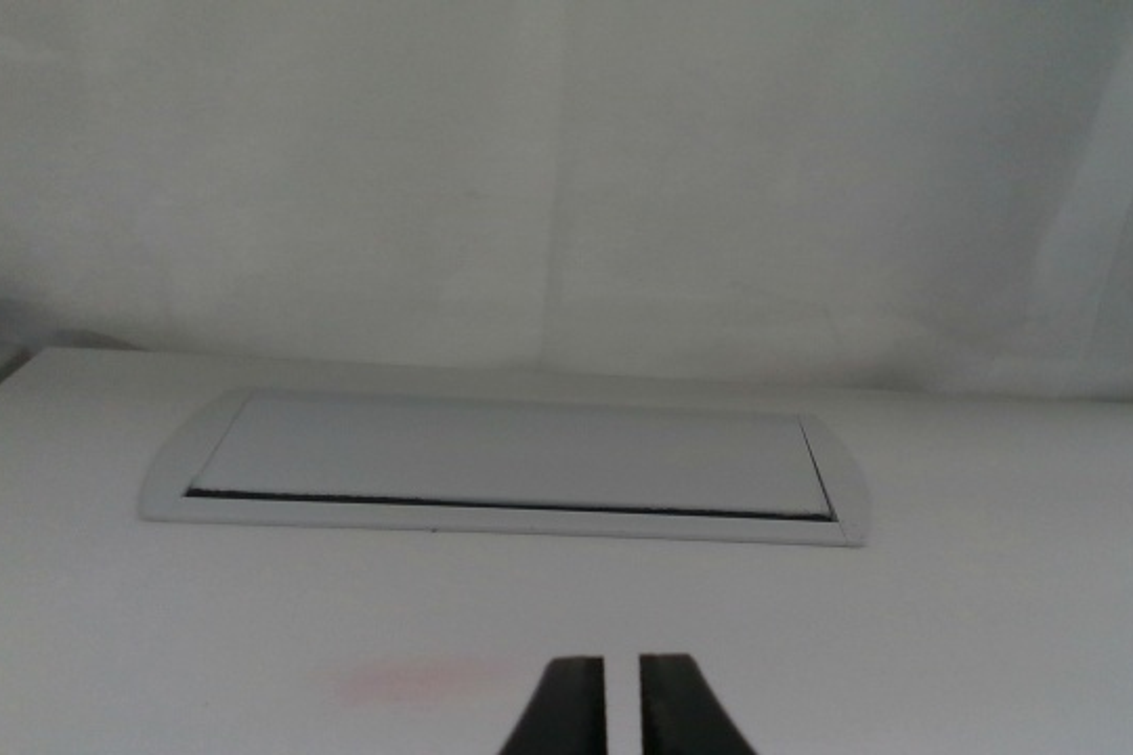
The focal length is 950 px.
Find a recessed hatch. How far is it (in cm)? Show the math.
Pixel: (290, 458)
Endpoints: (160, 453), (858, 478)
Apparent size = √((858 − 160)² + (478 − 453)²) = 698 px
True size ≈ 34.3 cm
Distance from the camera = focal length × true size / apparent size = 950 × 34.3 / 698 = 46.7 cm
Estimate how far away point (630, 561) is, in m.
0.413
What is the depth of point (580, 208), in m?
0.517
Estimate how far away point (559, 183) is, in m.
0.510
